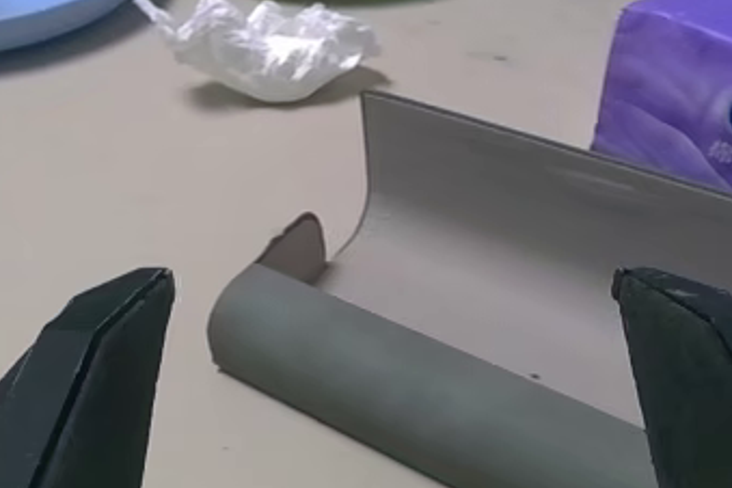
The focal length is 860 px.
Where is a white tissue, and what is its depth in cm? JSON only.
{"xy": [270, 55], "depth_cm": 35.5}
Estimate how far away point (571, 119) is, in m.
0.35
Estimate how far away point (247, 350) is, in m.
0.23
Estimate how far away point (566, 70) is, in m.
0.39
